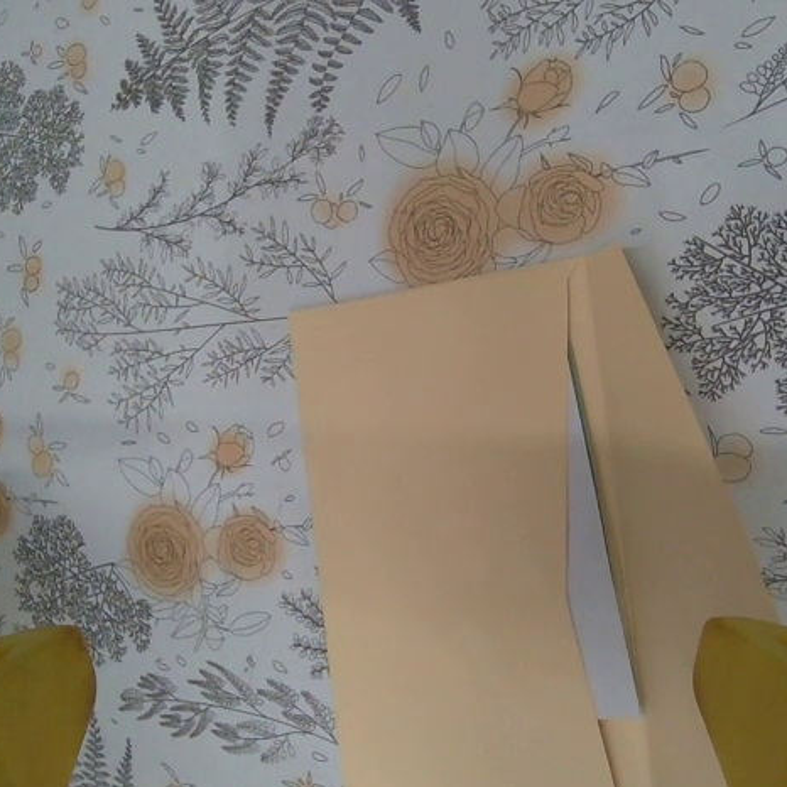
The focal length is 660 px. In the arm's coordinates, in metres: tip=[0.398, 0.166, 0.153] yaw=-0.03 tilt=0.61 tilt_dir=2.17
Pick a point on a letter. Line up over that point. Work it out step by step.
Letter: at (593, 591)
Spot straight below the gripper: (545, 525)
Error right in the picture ≈ 0.016 m
Error up in the picture ≈ -0.022 m
Picture right, in the arm's axes = (cos(yaw), sin(yaw)) = (cos(-0.03), sin(-0.03)) = (1.000, -0.030)
Picture up, in the arm's axes = (-sin(yaw), cos(yaw)) = (0.030, 1.000)
Move = error right × picture right + error up × picture up = 0.016 × (1.000, -0.030) + (-0.022) × (0.030, 1.000) = (0.015, -0.022) m
Goal = tip + move = (0.398, 0.166) + (0.015, -0.022) = (0.413, 0.144) m
Distance to move = √(0.015² + (-0.022)²) = 0.027 m
Lined up already (within 0.02 m)? 0.027 ≥ 0.02, so no
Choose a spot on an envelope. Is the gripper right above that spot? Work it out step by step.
Envelope: at (431, 542)
Spot straight below the gripper: (545, 525)
Error right in the picture ≈ -0.040 m
Error up in the picture ≈ -0.007 m
Picture right, in the arm's axes = (cos(yaw), sin(yaw)) = (cos(-0.03), sin(-0.03)) = (1.000, -0.030)
Picture up, in the arm's axes = (-sin(yaw), cos(yaw)) = (0.030, 1.000)
Move = error right × picture right + error up × picture up = -0.040 × (1.000, -0.030) + (-0.007) × (0.030, 1.000) = (-0.040, -0.006) m
Goal = tip + move = (0.398, 0.166) + (-0.040, -0.006) = (0.358, 0.160) m
Distance to move = √((-0.040)² + (-0.006)²) = 0.040 m
Lined up (within 0.02 m)? 0.040 ≥ 0.02, so no
